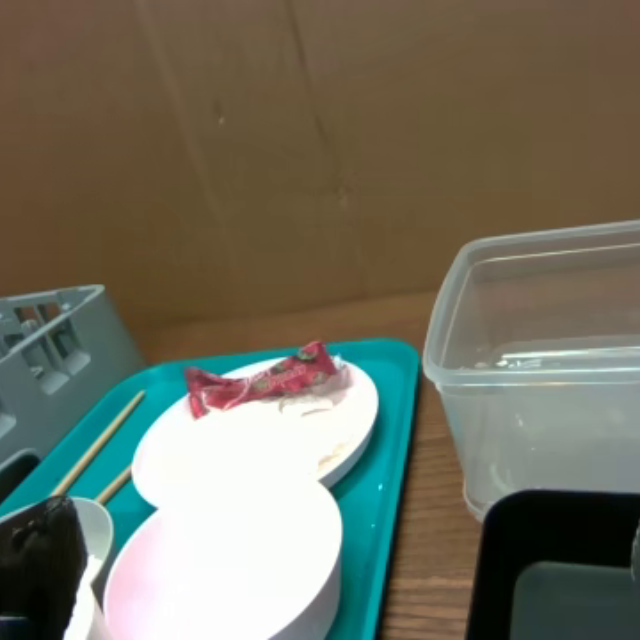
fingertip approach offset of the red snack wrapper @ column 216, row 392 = 33cm
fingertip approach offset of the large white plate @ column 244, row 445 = 29cm
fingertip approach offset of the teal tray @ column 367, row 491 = 22cm
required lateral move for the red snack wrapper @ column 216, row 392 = left
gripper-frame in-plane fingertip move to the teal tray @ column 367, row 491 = 1cm right, 18cm down
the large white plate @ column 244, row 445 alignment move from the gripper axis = 9cm left, 20cm down
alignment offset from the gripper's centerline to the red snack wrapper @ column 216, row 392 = 12cm left, 18cm down
